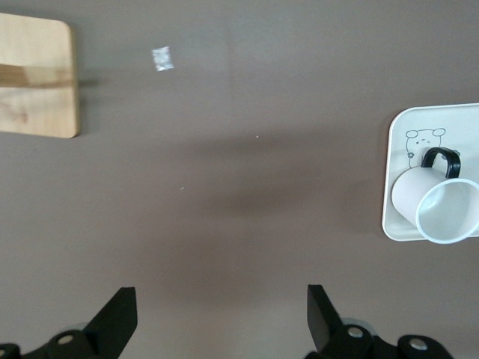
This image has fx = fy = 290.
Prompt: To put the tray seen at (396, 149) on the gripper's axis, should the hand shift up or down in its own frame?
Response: For pointing at the tray seen at (396, 149), the required vertical shift in the tool frame is up.

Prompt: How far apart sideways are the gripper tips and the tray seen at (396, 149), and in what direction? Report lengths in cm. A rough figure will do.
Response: For the tray seen at (396, 149): 25 centimetres to the right.

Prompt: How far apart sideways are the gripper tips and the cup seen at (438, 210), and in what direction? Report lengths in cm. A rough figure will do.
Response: For the cup seen at (438, 210): 33 centimetres to the right.

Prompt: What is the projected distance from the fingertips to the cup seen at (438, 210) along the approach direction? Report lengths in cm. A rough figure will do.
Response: About 30 centimetres, forward only.

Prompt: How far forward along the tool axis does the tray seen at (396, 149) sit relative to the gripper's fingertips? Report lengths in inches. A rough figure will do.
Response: Looks like 11 inches.

